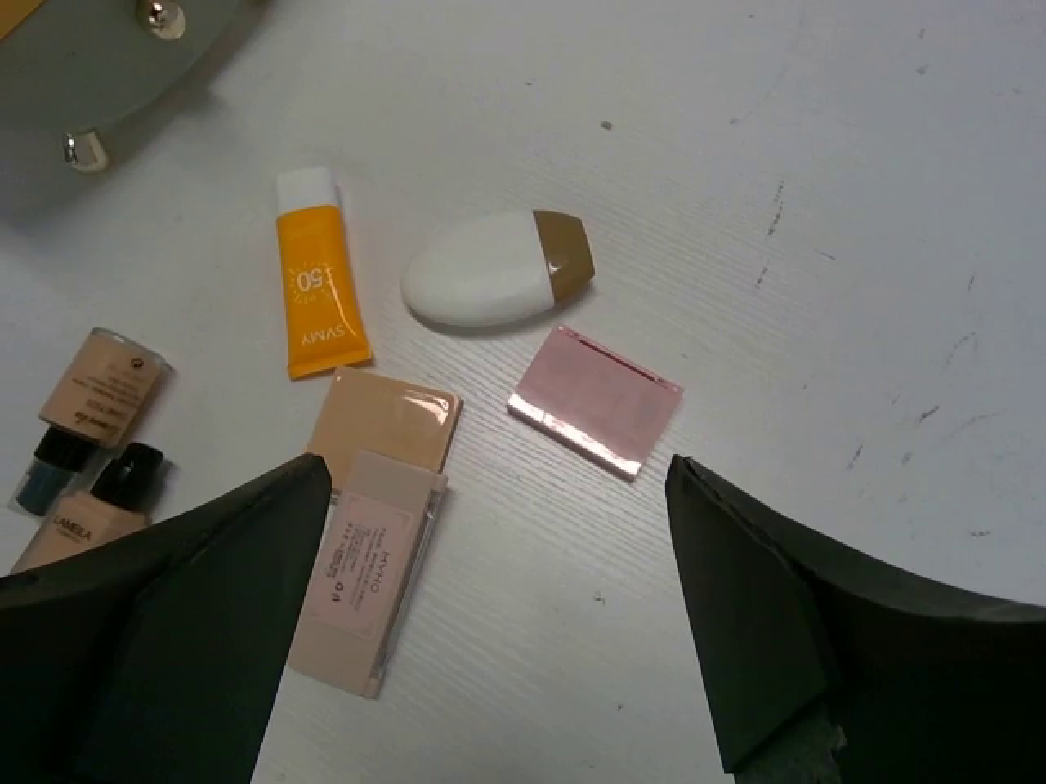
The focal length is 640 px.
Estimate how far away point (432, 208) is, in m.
0.36
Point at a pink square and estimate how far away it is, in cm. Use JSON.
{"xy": [579, 392], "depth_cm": 32.0}
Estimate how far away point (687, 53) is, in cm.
38.5
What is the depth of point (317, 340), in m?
0.33
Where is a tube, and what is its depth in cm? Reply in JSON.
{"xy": [324, 325], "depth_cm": 33.2}
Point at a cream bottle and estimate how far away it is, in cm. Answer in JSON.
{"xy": [110, 379], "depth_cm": 31.1}
